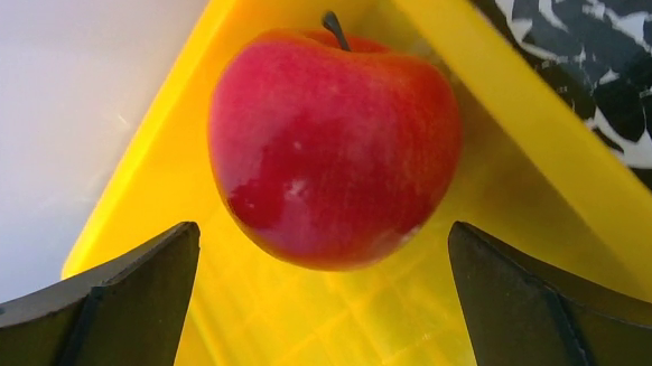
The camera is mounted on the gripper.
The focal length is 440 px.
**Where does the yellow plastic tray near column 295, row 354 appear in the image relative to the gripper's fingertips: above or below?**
Below.

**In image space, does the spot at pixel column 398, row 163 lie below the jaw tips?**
No.

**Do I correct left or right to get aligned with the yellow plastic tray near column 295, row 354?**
Left.

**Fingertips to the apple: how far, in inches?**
1.9 inches.

